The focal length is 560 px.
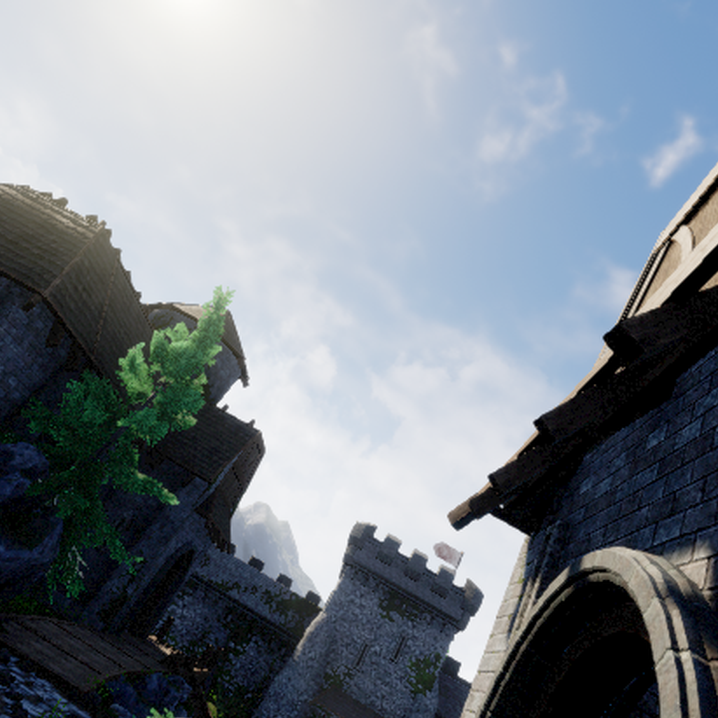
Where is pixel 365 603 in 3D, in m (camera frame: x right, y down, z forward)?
(1.05, 18.86, 47.39)

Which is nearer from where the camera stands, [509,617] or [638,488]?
[638,488]

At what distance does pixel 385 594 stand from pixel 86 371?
37.5 metres

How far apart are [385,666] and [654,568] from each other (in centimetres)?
4766

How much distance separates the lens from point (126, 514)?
2457cm

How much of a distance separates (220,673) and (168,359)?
39202mm

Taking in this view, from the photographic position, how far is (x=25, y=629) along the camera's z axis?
52.0 ft

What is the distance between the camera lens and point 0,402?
640 inches

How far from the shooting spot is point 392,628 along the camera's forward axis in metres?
46.7

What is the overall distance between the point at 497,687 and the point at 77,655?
14.9 metres

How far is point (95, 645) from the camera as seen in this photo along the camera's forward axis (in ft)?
63.6

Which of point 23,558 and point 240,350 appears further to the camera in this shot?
point 240,350

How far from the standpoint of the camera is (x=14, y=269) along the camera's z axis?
15.0m

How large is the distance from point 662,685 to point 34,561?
14176 millimetres

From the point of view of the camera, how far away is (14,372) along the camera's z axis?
1606cm

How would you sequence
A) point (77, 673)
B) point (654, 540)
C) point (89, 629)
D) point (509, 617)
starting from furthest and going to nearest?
point (89, 629) > point (77, 673) > point (509, 617) > point (654, 540)

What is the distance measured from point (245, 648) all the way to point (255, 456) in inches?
1031

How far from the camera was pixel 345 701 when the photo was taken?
44.2 metres

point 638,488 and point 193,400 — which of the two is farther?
point 193,400

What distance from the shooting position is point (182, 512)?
24.5 meters

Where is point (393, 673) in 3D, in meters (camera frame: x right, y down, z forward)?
(3.12, 23.12, 45.42)

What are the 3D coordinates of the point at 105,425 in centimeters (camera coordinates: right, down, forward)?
(-655, 159, 1632)

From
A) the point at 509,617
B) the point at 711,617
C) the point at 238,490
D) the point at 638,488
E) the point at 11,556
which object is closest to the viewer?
the point at 711,617
